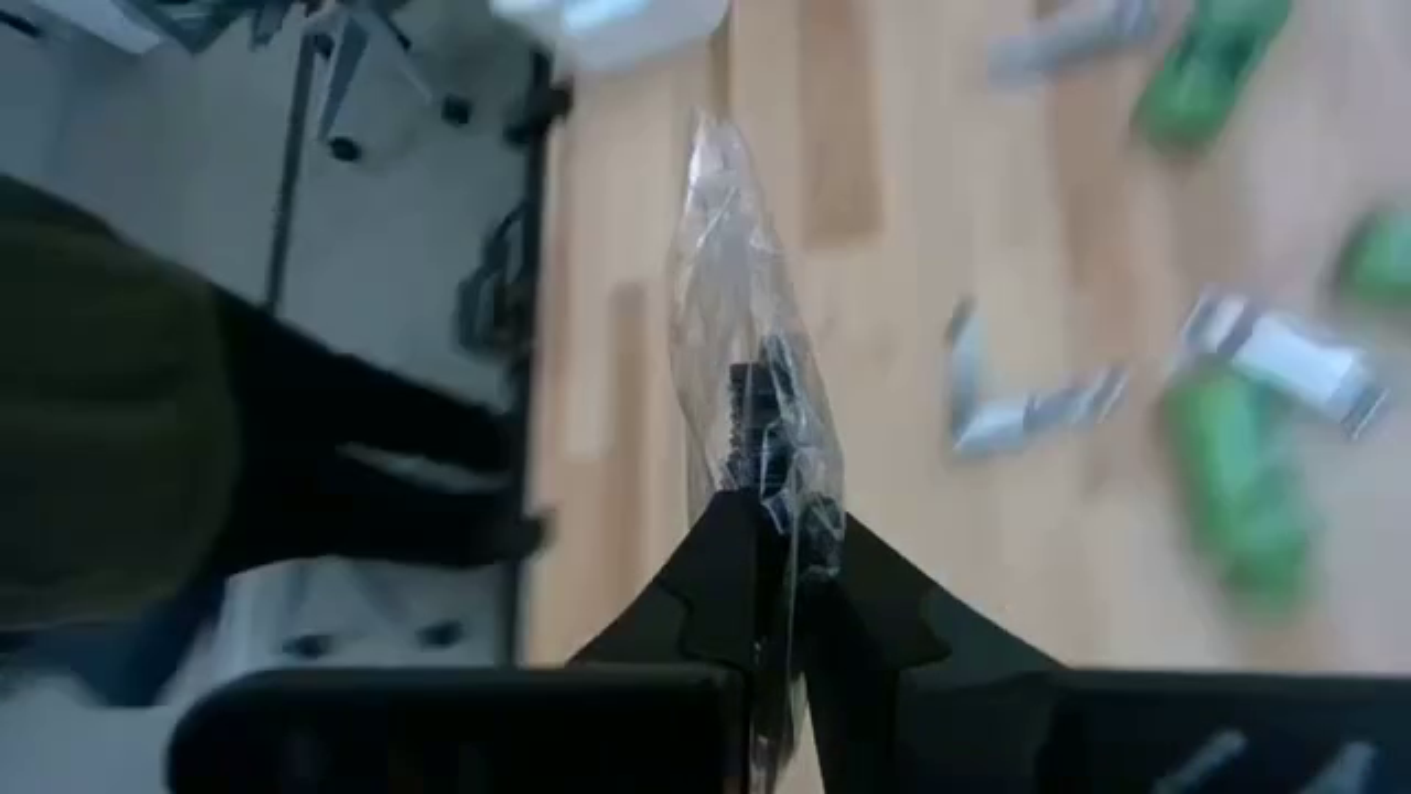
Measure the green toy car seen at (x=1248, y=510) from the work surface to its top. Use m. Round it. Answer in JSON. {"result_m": 0.03}
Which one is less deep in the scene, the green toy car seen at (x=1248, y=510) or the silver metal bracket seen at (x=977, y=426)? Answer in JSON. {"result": "green toy car"}
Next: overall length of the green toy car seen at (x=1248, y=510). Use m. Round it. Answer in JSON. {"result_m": 0.10}
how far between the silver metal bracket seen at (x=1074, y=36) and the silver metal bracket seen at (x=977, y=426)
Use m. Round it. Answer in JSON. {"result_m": 0.22}
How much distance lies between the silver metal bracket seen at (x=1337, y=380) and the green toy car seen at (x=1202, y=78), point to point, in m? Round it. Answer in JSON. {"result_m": 0.15}
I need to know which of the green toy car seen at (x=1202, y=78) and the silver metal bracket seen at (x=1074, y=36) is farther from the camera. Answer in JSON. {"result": "silver metal bracket"}
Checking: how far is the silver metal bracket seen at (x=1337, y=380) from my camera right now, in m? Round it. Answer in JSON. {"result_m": 0.30}
